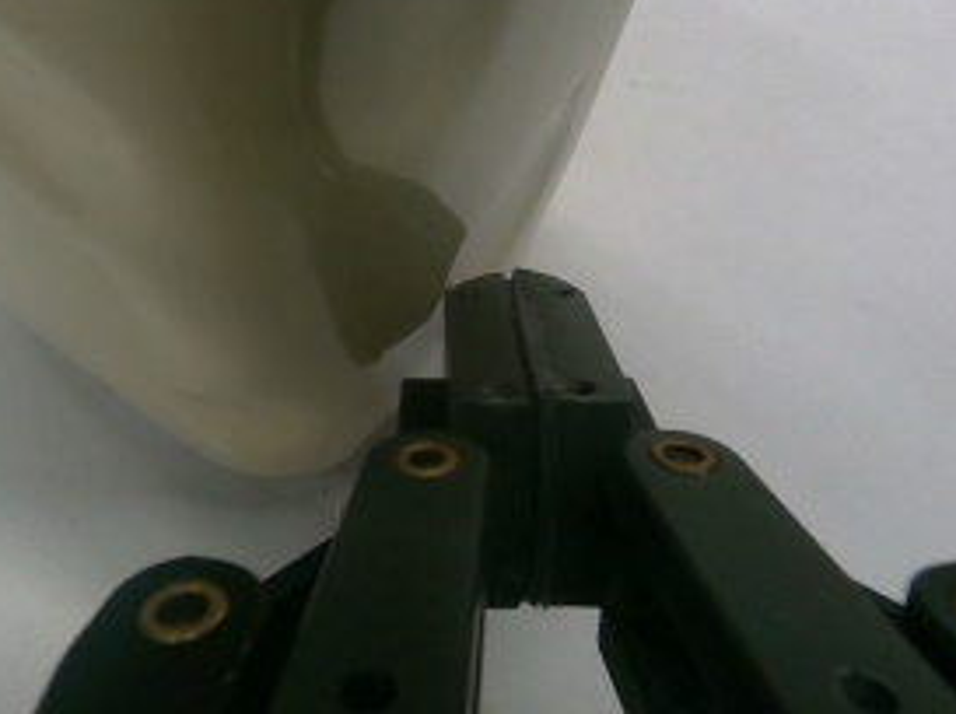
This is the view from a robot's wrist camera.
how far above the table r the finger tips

0.9 inches

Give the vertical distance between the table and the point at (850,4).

0.0 inches

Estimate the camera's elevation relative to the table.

4.8 inches

